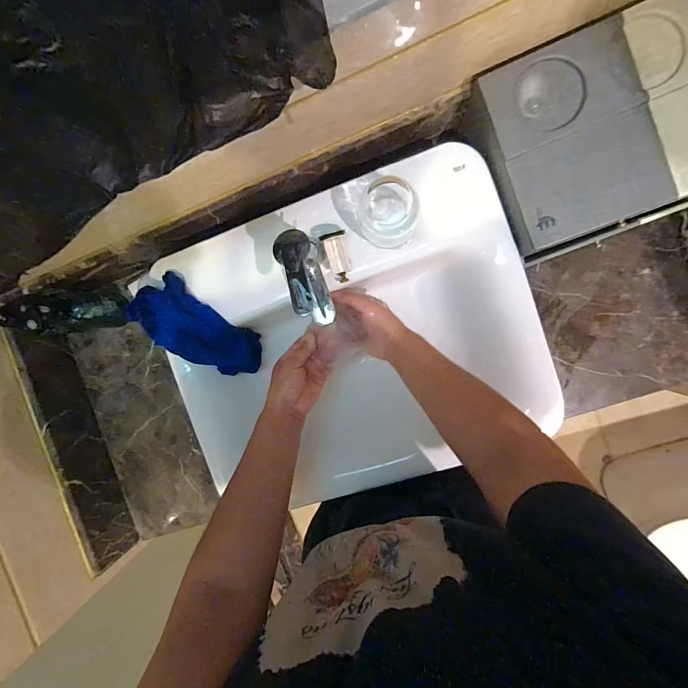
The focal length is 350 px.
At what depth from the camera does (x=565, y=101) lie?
0.411m

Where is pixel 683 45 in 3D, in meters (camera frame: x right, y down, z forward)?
(0.387, -0.339, 0.393)

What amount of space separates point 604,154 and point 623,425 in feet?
3.577

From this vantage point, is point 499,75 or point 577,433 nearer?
point 499,75

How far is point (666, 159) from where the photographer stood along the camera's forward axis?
40.5cm

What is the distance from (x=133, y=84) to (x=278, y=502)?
417mm

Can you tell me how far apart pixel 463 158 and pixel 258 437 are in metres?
0.460

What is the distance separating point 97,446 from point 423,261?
696 millimetres

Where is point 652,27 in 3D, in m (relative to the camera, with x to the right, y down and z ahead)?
(0.355, -0.364, 0.397)

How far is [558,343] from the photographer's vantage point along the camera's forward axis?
562 millimetres

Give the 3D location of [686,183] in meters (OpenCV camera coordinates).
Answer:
(0.406, -0.190, 0.409)

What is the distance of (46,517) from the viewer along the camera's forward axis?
55.4cm

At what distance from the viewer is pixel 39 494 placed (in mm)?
556

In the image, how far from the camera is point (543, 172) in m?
0.422

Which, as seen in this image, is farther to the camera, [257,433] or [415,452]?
[415,452]

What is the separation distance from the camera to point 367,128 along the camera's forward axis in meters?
0.469

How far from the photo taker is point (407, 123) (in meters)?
0.477

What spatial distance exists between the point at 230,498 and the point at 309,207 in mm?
398

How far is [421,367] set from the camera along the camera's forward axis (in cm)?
45.4

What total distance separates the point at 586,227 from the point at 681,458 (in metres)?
1.089

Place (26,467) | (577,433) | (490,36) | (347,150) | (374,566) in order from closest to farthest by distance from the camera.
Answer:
(374,566) < (490,36) < (347,150) < (26,467) < (577,433)

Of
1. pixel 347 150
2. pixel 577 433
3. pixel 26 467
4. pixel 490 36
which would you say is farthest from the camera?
pixel 577 433
